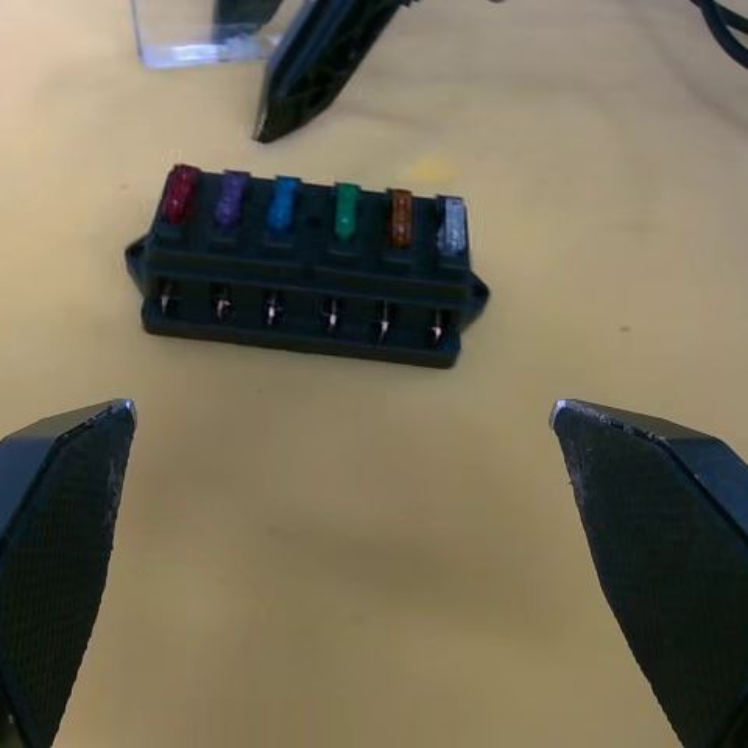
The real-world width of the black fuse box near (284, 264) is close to 5.2 cm.
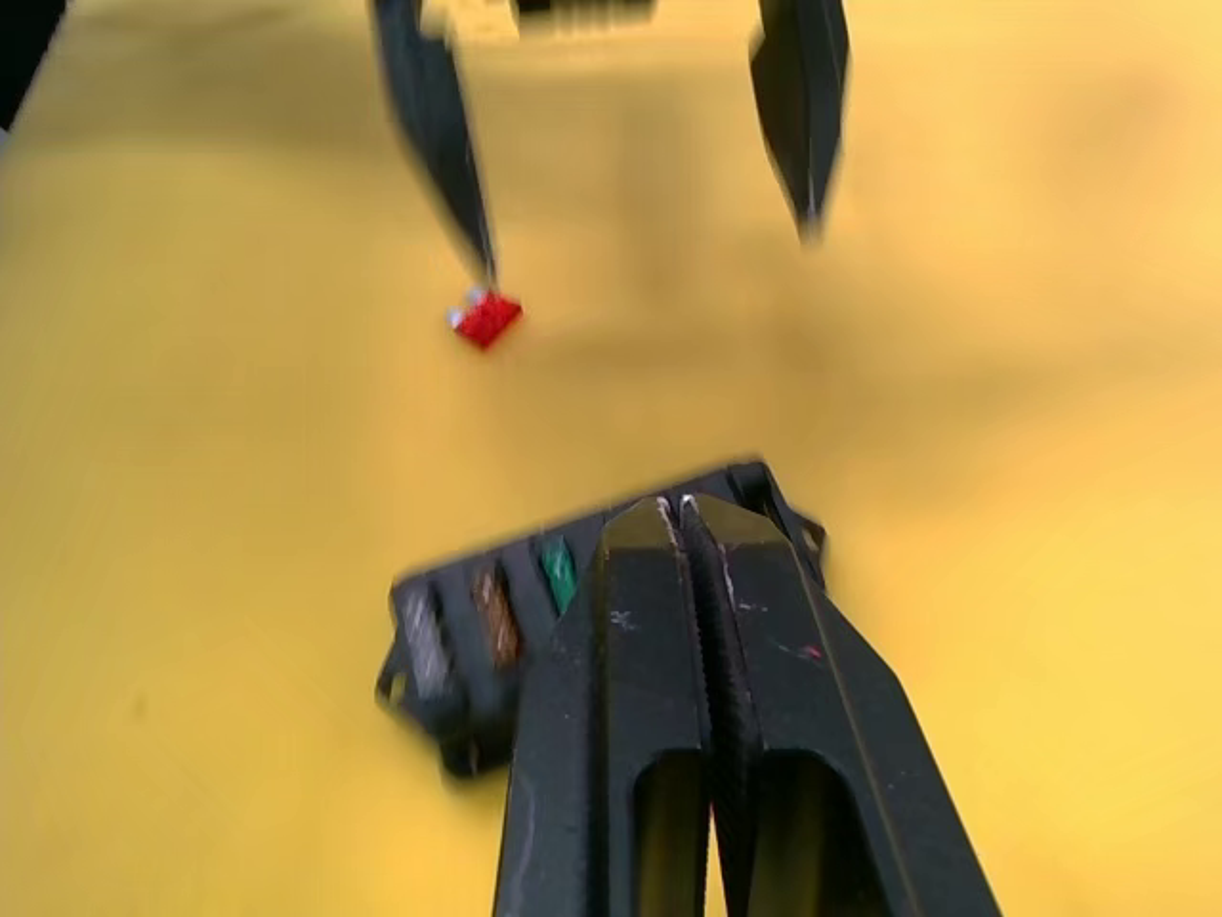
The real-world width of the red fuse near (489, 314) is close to 1.7 cm.
